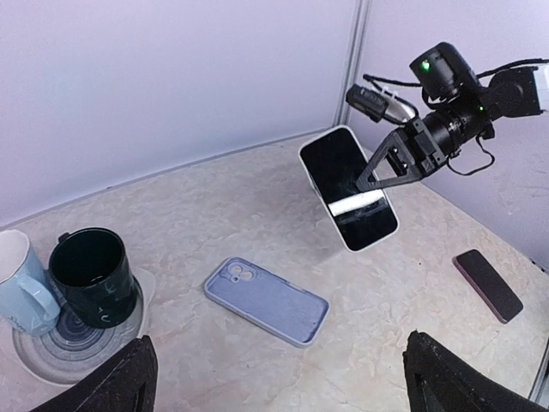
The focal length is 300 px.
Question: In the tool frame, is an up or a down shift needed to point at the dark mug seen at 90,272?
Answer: down

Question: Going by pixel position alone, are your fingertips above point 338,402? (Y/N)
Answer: Y

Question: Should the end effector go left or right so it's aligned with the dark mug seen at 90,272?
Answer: left

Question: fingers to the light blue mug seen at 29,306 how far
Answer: 0.289 metres

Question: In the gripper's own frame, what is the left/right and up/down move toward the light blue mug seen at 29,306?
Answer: 0.252 metres to the left; 0.104 metres down

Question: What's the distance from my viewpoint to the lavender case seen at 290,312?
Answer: 0.356 metres

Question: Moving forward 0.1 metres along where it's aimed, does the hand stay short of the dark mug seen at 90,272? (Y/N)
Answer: Y

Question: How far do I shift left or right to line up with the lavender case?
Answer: 0.018 metres to the right

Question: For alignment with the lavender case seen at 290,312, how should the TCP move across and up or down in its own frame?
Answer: 0.018 metres to the right; 0.186 metres down

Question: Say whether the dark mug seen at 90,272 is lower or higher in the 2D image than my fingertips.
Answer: higher

